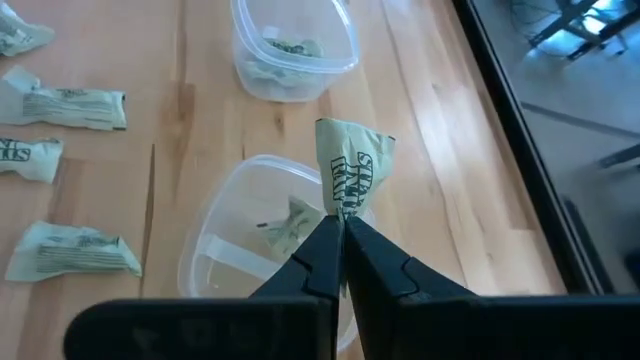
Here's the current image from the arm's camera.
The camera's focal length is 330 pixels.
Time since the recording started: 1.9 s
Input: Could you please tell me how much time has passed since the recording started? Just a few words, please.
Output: 1.9 s
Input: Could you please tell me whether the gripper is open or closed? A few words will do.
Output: Closed on a packet
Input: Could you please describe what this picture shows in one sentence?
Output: A black gripper holds a small pale packet with dark printing above a clear plastic container on a wooden table, with more packets lying to the left and another clear container holding a packet farther back.
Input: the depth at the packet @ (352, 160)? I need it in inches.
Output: 4.5 inches.
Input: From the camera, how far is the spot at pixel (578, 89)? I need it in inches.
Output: 112.1 inches.
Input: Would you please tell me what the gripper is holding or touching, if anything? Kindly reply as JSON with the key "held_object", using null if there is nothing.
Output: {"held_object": "small pale packet with dark printing"}
